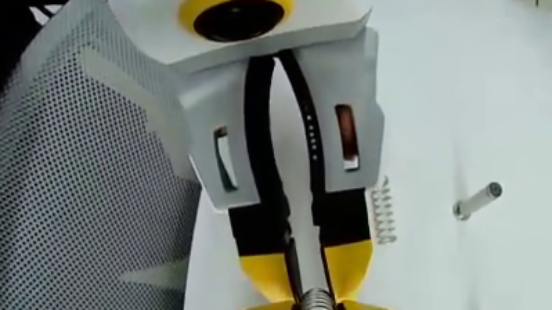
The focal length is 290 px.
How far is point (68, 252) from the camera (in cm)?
14.9
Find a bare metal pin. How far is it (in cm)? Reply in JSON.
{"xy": [491, 191], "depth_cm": 16.7}
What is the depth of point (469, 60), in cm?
28.2
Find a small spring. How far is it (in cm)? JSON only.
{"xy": [381, 195], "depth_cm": 23.0}
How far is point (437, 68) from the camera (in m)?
0.278
